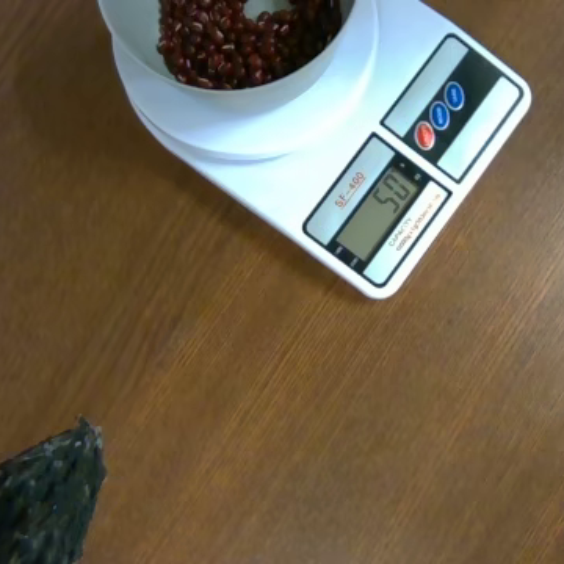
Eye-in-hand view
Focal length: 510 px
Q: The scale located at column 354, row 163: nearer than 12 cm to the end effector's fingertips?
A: no
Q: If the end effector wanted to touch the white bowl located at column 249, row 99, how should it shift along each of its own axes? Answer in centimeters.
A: 4.5 left; 4.5 up; 18.0 forward
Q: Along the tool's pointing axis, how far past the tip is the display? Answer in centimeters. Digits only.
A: 20.2
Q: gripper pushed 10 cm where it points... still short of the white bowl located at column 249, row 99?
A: yes
